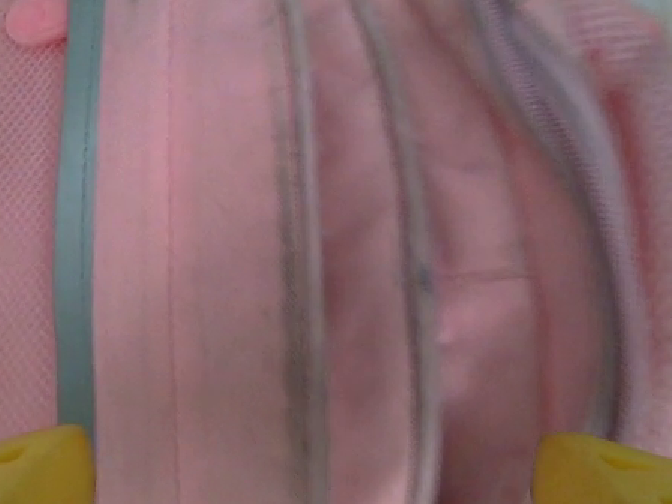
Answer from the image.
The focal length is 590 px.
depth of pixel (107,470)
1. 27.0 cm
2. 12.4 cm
2
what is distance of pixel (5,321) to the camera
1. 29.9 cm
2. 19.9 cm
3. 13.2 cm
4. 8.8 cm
3
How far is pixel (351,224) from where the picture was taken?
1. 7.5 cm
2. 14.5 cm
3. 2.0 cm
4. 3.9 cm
2
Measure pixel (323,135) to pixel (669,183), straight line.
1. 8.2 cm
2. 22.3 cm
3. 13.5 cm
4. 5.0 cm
1
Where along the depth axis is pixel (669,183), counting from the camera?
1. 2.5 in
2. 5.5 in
2
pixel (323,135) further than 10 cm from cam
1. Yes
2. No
1
